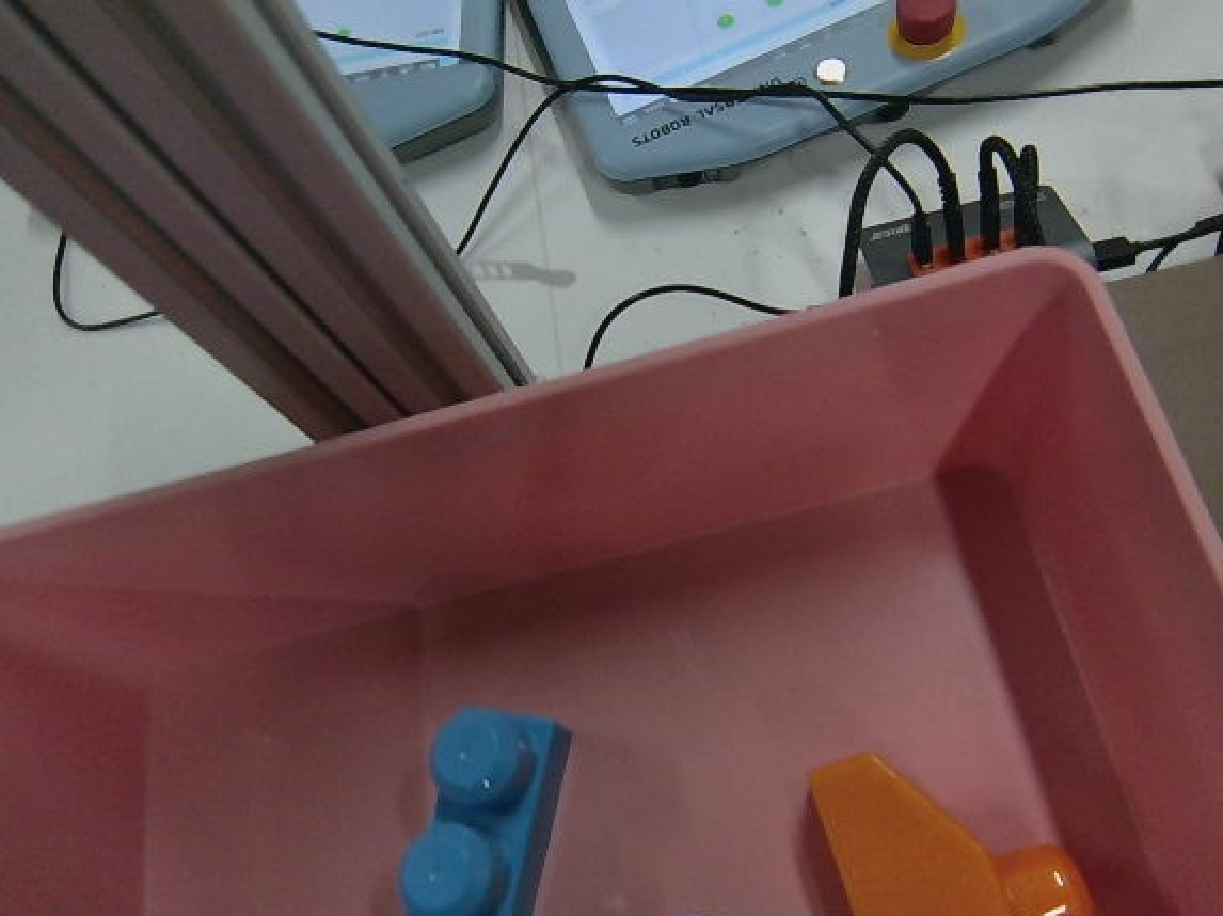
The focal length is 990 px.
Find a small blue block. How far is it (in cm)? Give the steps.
Pixel: (472, 870)
Opposite edges: (404, 859), (535, 889)
Apparent size = √((535 − 404)² + (889 − 859)²) = 134 px
Real size ≈ 3.9 cm
Distance from the camera = focal length × real size / apparent size = 990 × 3.9 / 134 = 28.8 cm
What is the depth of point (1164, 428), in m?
0.21
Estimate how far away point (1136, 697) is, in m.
0.26
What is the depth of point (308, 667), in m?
0.34
